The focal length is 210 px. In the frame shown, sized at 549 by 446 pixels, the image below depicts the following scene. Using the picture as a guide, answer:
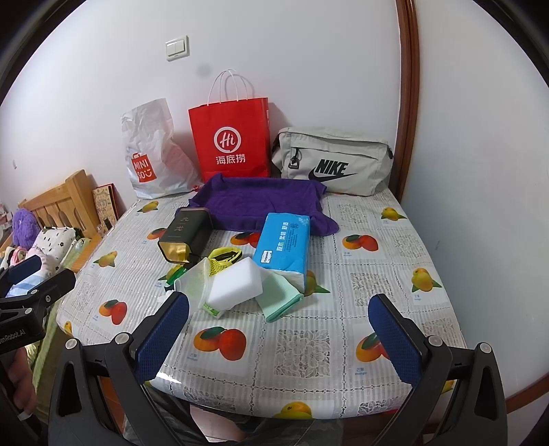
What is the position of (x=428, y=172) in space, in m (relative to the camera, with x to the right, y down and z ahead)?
(0.496, -0.203, 0.552)

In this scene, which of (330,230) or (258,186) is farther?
(258,186)

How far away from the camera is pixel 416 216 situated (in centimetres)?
65.3

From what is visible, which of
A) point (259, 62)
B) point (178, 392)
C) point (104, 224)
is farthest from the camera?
point (104, 224)

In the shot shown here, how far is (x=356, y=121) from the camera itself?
63.7 centimetres

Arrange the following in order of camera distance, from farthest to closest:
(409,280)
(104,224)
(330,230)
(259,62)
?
(104,224), (259,62), (330,230), (409,280)

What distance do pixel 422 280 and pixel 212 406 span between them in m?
0.427

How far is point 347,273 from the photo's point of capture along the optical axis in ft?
1.251

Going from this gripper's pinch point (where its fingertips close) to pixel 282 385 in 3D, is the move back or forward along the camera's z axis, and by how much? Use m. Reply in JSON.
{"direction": "forward", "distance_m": 0.099}

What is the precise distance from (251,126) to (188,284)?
18.35 inches

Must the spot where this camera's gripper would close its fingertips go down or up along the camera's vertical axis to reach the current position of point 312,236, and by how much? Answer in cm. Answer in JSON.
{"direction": "up", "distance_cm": 3.0}

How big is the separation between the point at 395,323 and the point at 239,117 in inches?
24.33

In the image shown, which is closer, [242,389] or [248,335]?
[242,389]

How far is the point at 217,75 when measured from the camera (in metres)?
0.545

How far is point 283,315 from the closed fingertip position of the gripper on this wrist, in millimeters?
211

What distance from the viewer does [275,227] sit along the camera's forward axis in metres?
0.400

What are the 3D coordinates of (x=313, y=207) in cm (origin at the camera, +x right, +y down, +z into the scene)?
(8.2, -6.4, 50.4)

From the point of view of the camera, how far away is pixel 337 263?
402 mm

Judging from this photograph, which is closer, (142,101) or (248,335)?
(248,335)

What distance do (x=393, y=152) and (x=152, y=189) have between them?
88.8 cm

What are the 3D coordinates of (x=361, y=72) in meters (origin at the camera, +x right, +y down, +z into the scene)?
(0.282, -0.548, 0.523)

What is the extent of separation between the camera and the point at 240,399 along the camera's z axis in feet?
0.702

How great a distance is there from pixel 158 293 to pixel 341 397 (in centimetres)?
36.1

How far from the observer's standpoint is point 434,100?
42.5 centimetres

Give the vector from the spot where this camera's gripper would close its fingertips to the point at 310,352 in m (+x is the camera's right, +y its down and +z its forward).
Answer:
(0.043, 0.133, 0.136)

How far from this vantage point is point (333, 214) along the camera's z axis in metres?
0.527

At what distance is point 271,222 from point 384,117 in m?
0.599
